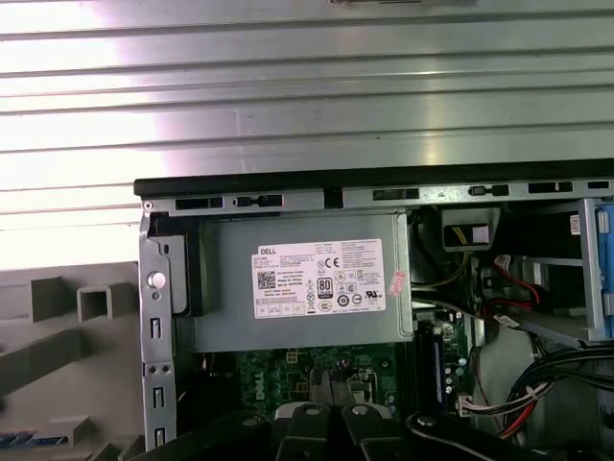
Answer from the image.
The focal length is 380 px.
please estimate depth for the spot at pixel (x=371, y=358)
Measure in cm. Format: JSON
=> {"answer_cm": 36.5}
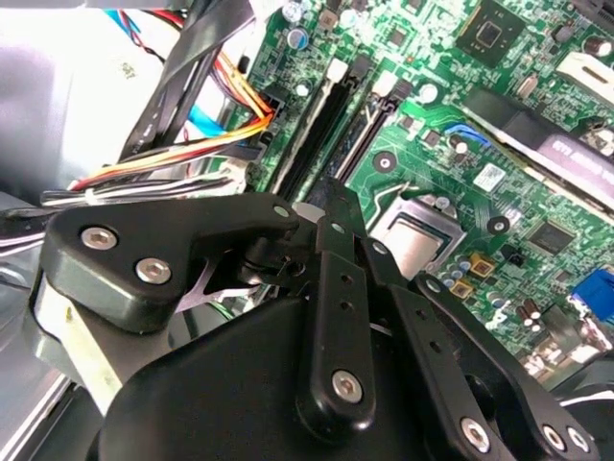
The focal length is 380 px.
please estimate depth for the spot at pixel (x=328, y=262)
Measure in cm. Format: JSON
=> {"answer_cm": 9.9}
